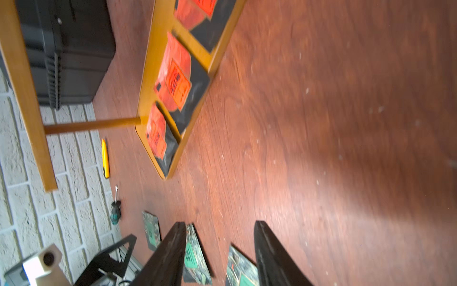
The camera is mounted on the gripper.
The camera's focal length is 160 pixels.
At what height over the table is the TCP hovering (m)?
0.071 m
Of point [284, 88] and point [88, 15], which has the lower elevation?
Point [284, 88]
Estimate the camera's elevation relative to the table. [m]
0.132 m
